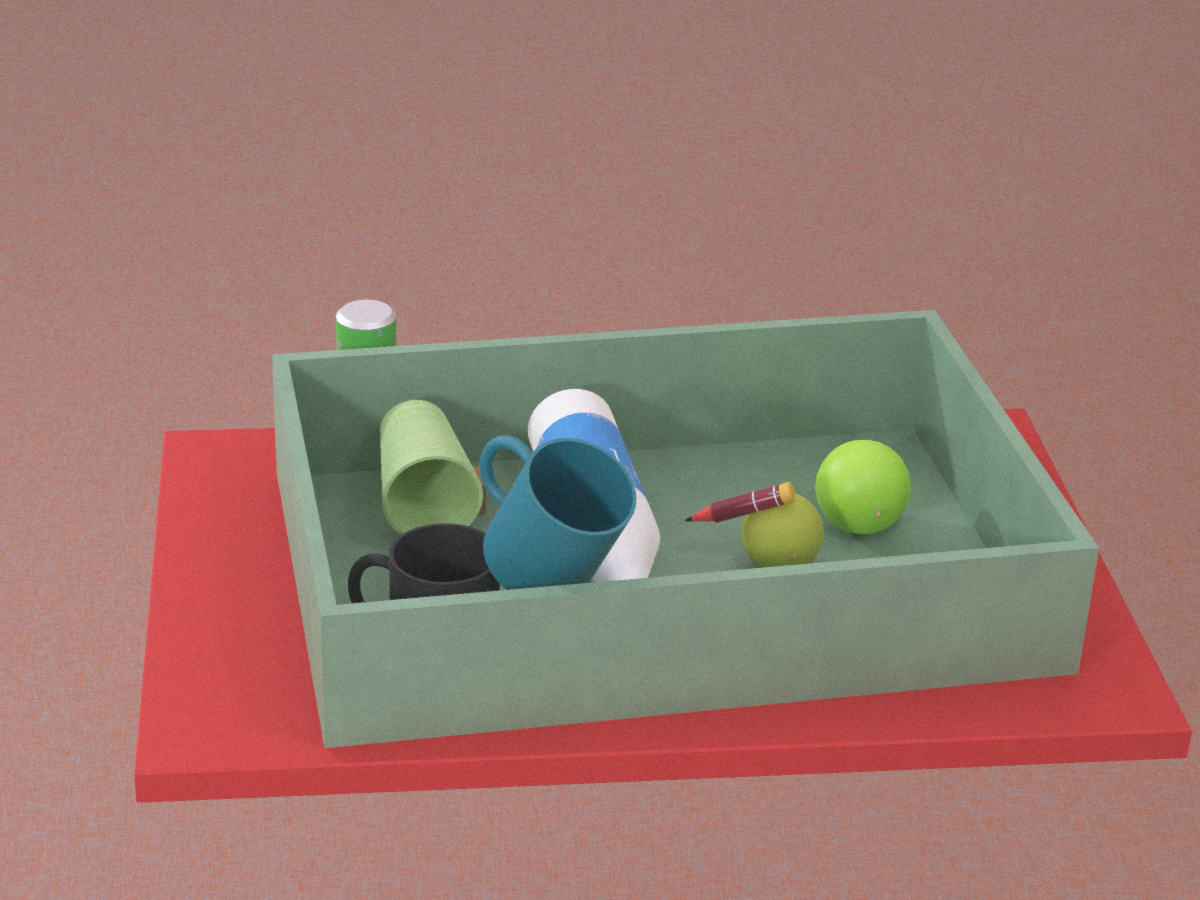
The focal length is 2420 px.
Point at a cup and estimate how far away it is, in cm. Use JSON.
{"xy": [426, 480], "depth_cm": 209.2}
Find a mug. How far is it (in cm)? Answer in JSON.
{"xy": [569, 496], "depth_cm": 187.7}
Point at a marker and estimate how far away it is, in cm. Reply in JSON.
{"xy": [746, 504], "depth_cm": 199.7}
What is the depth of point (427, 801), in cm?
285.0
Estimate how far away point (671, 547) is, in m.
2.06
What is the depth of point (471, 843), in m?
2.79
